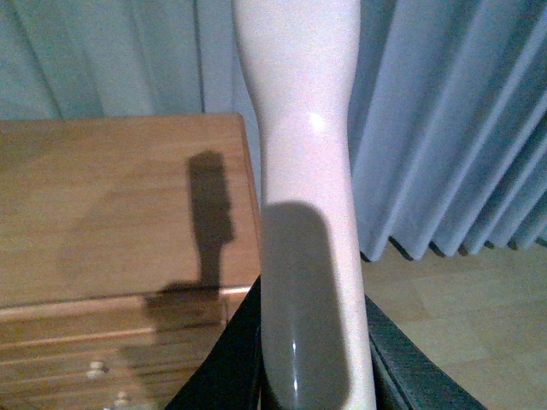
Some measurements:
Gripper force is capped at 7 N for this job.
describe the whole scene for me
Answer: It looks like an indoor room with a wooden piece of furniture with drawers on the left and pleated blue curtains along the back. A smooth white object fills the middle of the view, with black gripper parts at the bottom. The floor is a dull brownish color and shadows fall across the furniture top.
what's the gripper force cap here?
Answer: 7 N
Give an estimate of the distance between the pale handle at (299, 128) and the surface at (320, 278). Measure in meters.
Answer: 0.036 m.
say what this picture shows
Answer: A long smooth white object is close to the camera between dark gripper parts, with a wooden drawer unit and blue curtains behind it.
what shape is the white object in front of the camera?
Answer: It's long and rounded, with a narrower section partway along its length.
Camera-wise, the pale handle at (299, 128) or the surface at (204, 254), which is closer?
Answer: The pale handle at (299, 128).
